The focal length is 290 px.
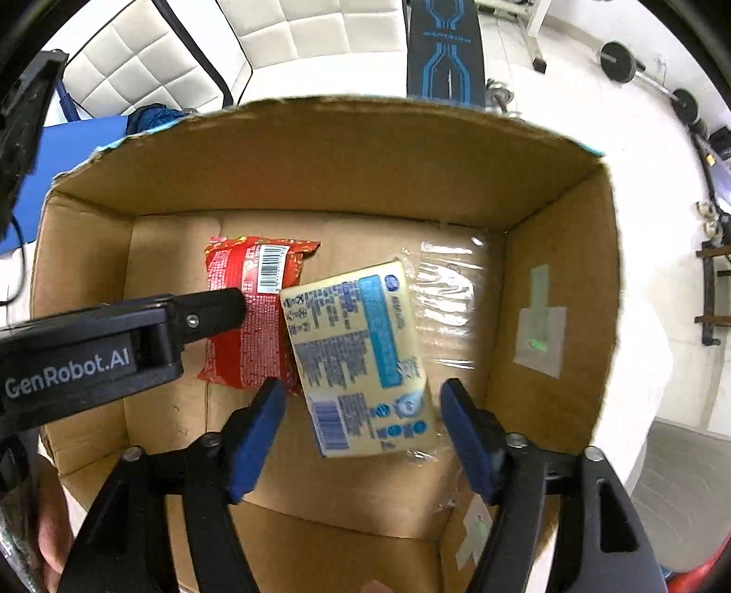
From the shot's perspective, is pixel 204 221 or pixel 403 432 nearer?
pixel 403 432

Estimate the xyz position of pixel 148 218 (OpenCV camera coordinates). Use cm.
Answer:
(-18.4, -6.7, 18.5)

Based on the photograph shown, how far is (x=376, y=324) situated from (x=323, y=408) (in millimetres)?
51

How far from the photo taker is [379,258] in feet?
0.568

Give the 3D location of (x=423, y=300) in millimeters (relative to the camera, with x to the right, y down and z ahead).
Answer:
(35, 3, 170)

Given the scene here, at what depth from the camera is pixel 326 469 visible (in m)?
0.173

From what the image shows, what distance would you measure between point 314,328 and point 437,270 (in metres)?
0.083

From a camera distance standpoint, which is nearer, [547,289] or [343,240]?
[547,289]

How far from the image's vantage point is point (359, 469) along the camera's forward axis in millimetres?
171

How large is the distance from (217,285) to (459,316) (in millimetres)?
149

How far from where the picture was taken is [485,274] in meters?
0.171

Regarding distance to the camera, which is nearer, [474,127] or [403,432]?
[474,127]

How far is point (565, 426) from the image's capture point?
0.089 m

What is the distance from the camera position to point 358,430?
13.5 centimetres

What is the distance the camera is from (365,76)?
457 mm

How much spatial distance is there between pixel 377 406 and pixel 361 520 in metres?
0.121

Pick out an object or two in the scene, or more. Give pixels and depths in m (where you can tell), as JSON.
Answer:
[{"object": "yellow tissue pack", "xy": [363, 355], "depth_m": 0.135}, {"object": "weight bench", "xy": [445, 47]}]

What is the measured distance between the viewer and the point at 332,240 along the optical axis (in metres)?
0.176
